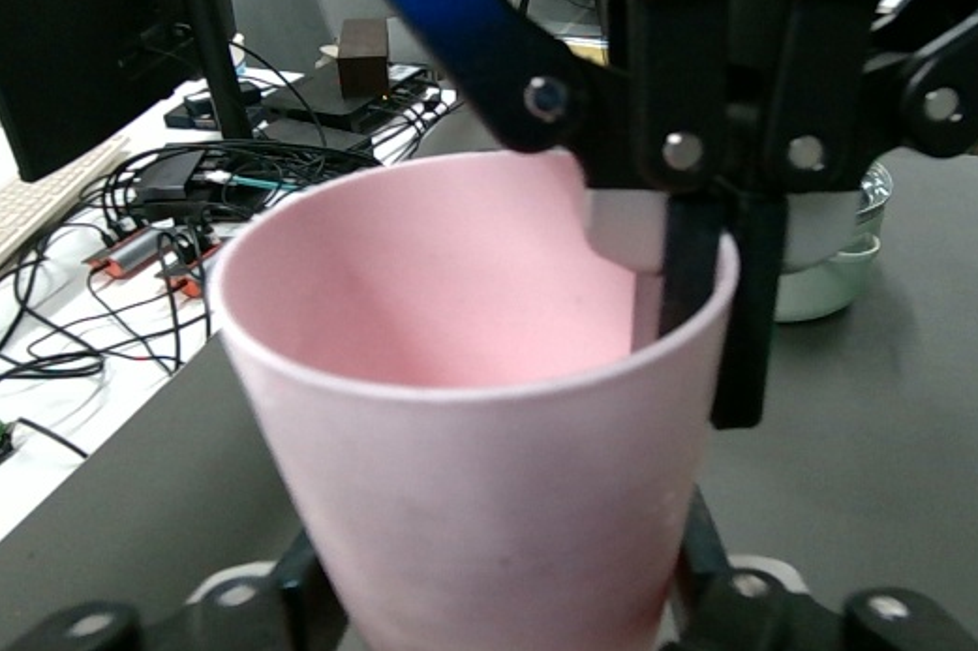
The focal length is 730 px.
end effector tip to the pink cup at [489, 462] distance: 8.9 centimetres
